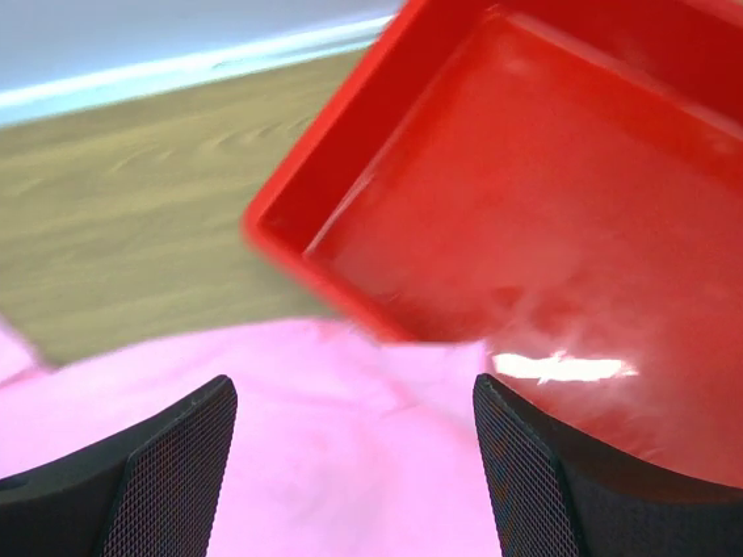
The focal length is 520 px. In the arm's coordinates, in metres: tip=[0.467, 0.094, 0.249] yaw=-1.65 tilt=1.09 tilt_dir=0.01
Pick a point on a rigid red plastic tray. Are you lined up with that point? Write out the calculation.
Rigid red plastic tray: at (545, 178)
Going straight down, the gripper lands at: (419, 412)
Gap right in the picture ~ 0.100 m
Gap up in the picture ~ 0.168 m
Picture right, in the arm's axes = (cos(yaw), sin(yaw)) = (cos(-1.65), sin(-1.65)) = (-0.079, -0.997)
Picture up, in the arm's axes = (-sin(yaw), cos(yaw)) = (0.997, -0.079)
Move = gap right * picture right + gap up * picture up = 0.100 * (-0.079, -0.997) + 0.168 * (0.997, -0.079) = (0.160, -0.113) m
Target = tip + move = (0.467, 0.094) + (0.160, -0.113) = (0.627, -0.019) m
Length of the move = sqrt(0.160**2 + (-0.113)**2) = 0.196 m
Lined up (within 0.02 m)? 0.196 >= 0.02, so no
